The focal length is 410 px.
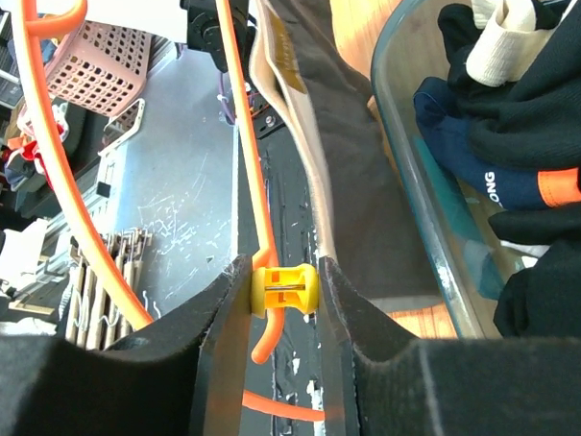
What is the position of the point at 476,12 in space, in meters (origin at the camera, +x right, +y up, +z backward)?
(0.136, 0.150, -0.294)

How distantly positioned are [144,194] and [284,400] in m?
0.473

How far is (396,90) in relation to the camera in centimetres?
31.2

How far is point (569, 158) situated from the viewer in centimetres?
19.5

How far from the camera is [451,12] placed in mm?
309

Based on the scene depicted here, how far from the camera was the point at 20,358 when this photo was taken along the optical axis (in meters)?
0.034

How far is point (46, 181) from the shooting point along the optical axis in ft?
4.114

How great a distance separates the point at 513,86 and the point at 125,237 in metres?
0.578

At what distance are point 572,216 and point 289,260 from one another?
0.282m

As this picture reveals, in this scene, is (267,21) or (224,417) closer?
(224,417)

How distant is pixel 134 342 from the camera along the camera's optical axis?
0.250ft

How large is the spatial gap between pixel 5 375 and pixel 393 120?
0.294m

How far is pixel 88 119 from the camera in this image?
3.759 ft

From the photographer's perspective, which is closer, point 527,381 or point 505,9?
point 527,381

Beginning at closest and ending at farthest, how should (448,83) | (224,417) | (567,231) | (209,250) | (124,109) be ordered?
(224,417)
(567,231)
(448,83)
(209,250)
(124,109)

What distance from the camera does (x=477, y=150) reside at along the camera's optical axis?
0.252 m

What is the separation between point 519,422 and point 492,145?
9.45 inches

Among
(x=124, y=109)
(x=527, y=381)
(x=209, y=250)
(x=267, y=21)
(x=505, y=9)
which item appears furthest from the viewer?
(x=124, y=109)

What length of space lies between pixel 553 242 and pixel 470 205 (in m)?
0.088

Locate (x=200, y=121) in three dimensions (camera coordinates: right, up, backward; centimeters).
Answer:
(-14.6, 15.7, -67.5)

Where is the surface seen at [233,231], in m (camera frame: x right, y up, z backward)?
(-0.069, -0.017, -0.516)

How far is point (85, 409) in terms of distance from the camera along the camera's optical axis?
4.0 cm

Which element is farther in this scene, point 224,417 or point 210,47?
point 210,47
